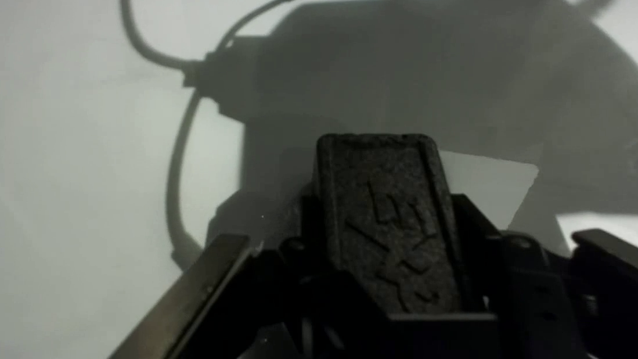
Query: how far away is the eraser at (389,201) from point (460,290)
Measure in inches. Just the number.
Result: 1.5
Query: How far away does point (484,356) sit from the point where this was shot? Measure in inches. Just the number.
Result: 3.4
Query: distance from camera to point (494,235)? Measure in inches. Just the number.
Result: 5.2
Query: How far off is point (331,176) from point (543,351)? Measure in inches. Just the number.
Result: 3.7
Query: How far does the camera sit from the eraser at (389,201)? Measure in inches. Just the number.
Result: 6.1
